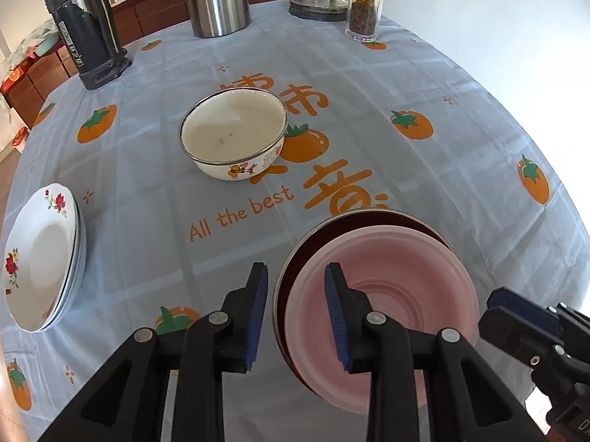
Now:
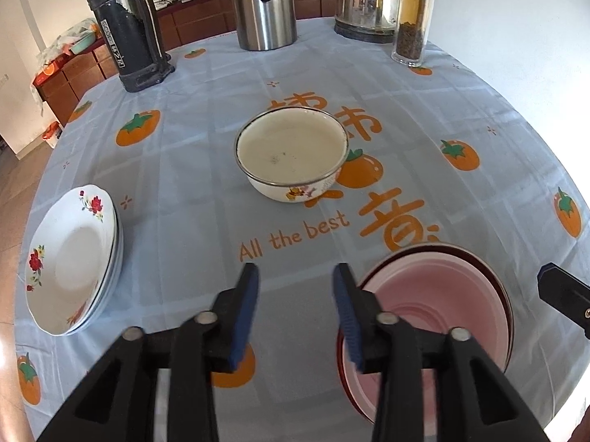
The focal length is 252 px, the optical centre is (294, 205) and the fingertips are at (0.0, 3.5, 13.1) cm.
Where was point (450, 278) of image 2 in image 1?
[406, 251]
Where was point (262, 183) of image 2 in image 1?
[205, 164]
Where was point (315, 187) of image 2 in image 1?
[255, 162]
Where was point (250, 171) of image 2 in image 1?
[193, 154]
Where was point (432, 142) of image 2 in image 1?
[381, 113]
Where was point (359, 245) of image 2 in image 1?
[304, 218]
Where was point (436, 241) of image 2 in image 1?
[383, 208]
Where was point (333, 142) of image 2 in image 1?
[273, 118]
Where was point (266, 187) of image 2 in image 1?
[210, 168]
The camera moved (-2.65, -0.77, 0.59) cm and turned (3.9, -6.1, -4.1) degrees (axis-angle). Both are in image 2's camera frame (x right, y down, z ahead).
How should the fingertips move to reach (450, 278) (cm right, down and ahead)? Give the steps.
Same point in image 1: (406, 251)
Lens distortion: too large to triangulate
Depth: about 14.3 cm
Right of the camera: about 10.7 cm
Down from the camera: about 5.0 cm
Offset = (right, down, depth) - fingertips = (10.7, 5.0, 14.3) - (0.0, 3.5, 13.1) = (10.7, 1.5, 1.2) cm
Would closing now pinch that exact spot? no
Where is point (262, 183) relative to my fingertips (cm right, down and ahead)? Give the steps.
Same point in image 1: (205, 164)
Lens distortion: too large to triangulate
Depth: about 20.3 cm
Right of the camera = (x - centre x) * depth / focal length = (262 - 294) * 20.3 / 252 = -2.6 cm
Down from the camera = (y - centre y) * depth / focal length = (183 - 205) * 20.3 / 252 = -1.8 cm
Offset = (right, down, depth) - fingertips = (-2.6, -1.8, 20.3) - (0.0, 3.5, 13.1) = (-2.6, -5.3, 7.2) cm
Would closing now pinch that exact spot? no
